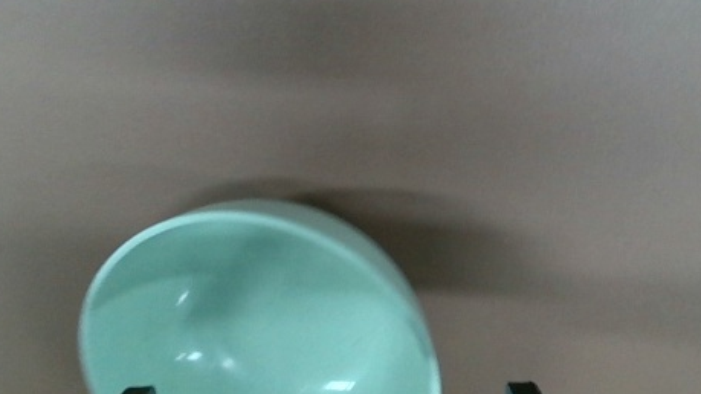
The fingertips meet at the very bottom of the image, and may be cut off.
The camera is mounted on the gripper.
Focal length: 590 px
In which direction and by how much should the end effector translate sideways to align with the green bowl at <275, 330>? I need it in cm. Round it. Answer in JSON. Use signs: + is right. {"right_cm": -3}
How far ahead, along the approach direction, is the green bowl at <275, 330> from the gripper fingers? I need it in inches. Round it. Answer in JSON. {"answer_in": 4}
